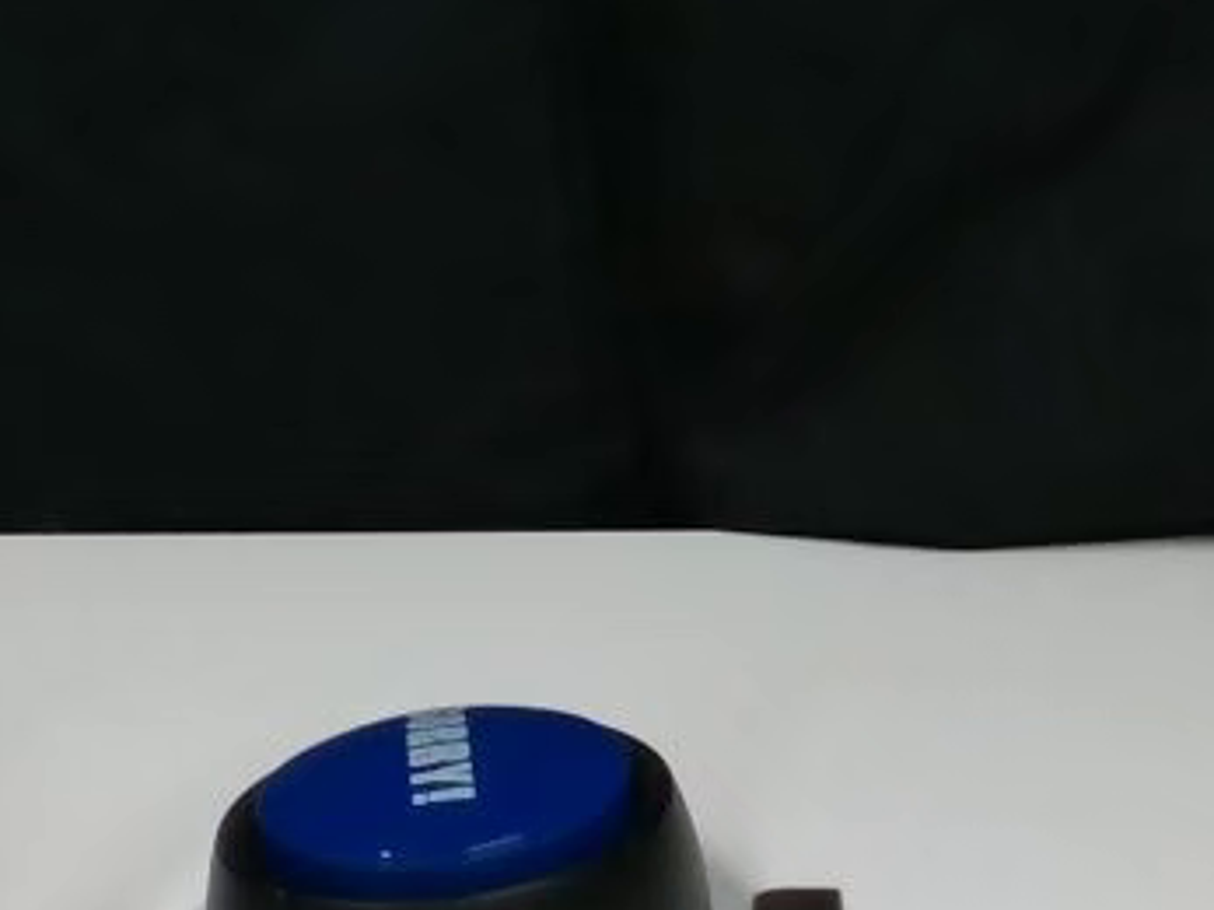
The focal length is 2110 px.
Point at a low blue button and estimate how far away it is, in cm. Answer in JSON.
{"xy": [439, 803], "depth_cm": 34.4}
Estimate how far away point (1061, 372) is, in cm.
54.6
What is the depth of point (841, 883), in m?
0.390
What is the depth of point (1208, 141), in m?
0.515
